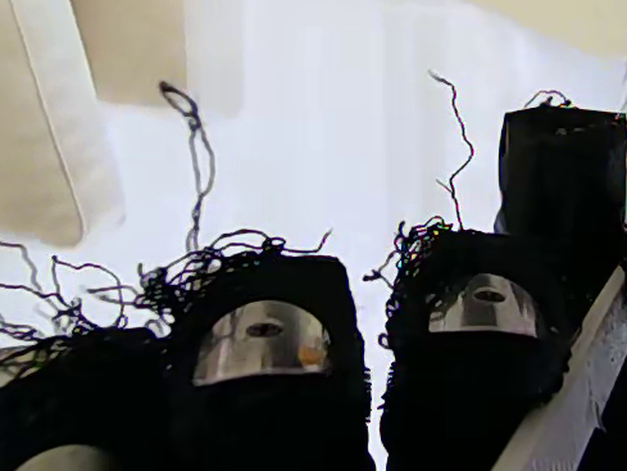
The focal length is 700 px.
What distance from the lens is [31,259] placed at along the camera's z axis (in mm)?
459

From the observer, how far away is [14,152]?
17.95 inches

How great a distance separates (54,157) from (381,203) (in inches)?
11.07

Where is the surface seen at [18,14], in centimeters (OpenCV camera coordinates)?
(-17.7, -13.7, 46.1)

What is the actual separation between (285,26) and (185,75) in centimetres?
10.5

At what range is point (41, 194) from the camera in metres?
0.463

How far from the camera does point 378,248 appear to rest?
0.636 m

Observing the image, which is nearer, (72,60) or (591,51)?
(72,60)

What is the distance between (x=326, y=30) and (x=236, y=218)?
0.190 metres

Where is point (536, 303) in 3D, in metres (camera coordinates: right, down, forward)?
(0.026, 0.008, 0.079)

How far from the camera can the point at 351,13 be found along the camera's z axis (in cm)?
62.7

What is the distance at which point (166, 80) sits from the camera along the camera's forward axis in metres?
0.515

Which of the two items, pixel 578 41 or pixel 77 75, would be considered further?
pixel 578 41

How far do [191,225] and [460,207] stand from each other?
0.309 meters

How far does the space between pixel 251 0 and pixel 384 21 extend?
0.146m

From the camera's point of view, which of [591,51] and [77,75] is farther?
[591,51]

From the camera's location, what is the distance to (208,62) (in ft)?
1.758

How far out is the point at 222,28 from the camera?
0.545 meters

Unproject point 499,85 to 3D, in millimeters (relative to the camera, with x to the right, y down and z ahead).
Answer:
(210, -169, 762)

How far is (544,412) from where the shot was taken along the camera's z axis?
0.073m

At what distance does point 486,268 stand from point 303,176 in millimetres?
505
